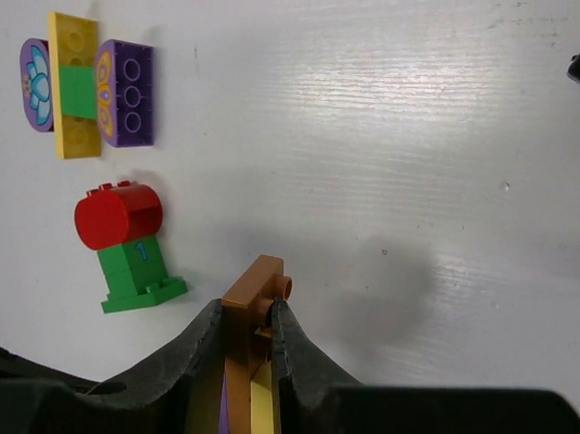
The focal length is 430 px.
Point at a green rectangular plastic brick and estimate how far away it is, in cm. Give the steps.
Position in the image: (77, 87)
Endpoints: (76, 65), (78, 116)
Span in the image = sqrt((78 - 76)^2 + (116 - 65)^2) = 51 px
Real span: about 3.2 cm
Depth = focal length * real span / span in the image = 430 * 3.2 / 51 = 27.0 cm
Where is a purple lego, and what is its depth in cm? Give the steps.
Position in the image: (123, 64)
Endpoints: (123, 41), (124, 145)
Span in the image = sqrt((124 - 123)^2 + (145 - 41)^2) = 104 px
Real span: about 6.2 cm
Depth = focal length * real span / span in the image = 430 * 6.2 / 104 = 25.6 cm
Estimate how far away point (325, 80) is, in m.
0.22
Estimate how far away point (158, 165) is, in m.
0.30
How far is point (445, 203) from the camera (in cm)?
20.0
